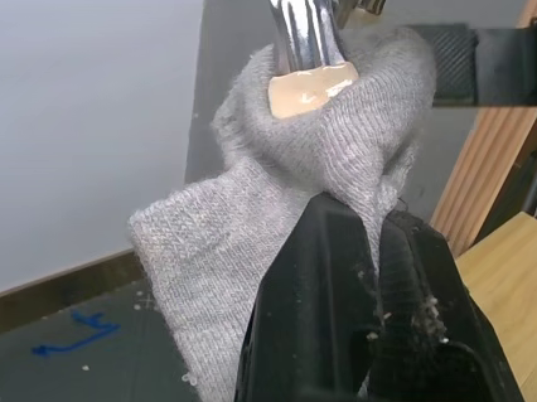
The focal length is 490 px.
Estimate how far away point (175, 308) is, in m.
0.101
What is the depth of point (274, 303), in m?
0.070
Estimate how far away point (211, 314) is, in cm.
10.2
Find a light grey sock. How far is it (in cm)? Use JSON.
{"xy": [207, 241], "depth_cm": 10.5}
